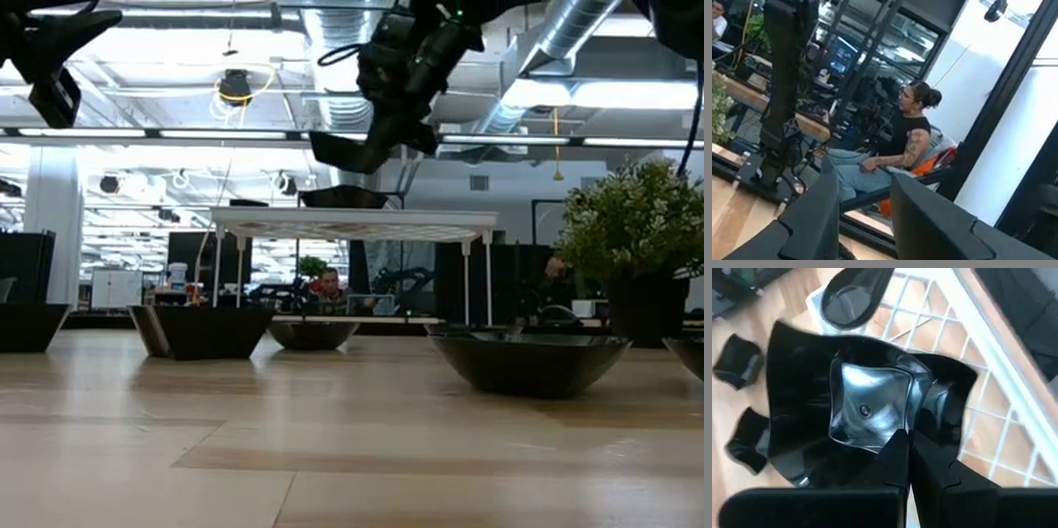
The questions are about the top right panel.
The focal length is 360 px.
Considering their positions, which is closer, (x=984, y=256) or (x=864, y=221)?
(x=984, y=256)

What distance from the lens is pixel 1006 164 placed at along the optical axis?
381.1 centimetres

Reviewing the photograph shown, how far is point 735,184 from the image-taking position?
0.714m

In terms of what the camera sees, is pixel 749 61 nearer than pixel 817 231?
No

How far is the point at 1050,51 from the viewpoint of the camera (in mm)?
3960

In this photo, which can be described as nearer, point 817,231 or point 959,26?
point 817,231

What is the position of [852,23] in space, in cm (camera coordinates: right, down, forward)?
(-34.8, -109.7, 371.1)

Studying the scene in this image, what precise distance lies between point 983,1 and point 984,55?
0.617 meters

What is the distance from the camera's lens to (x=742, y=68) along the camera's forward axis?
6.864 feet

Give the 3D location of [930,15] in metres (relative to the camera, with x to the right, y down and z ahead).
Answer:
(0.492, -1.302, 4.179)

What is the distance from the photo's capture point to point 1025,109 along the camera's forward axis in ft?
12.693

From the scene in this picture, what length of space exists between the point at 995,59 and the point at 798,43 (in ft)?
12.227

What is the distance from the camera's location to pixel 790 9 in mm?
550

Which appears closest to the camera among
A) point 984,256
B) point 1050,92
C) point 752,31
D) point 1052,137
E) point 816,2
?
point 984,256

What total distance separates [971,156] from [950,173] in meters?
0.055

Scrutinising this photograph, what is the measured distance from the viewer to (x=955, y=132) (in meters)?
4.002

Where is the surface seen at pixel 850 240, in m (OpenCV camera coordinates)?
(-0.076, 0.234, 0.759)

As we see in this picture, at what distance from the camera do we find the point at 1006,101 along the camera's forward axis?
2.596 ft

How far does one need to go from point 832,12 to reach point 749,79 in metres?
1.942

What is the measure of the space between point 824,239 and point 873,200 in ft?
2.351

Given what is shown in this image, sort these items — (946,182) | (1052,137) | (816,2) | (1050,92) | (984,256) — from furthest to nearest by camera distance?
1. (1050,92)
2. (1052,137)
3. (946,182)
4. (816,2)
5. (984,256)

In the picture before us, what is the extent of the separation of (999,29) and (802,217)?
4313 mm

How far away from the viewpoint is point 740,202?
0.662 metres
